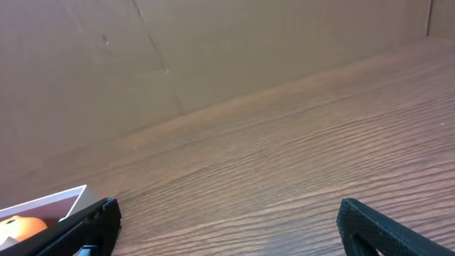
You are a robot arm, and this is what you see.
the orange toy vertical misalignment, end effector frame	down: 15.4 centimeters
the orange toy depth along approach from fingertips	12.7 centimeters
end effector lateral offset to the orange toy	left: 24.9 centimeters
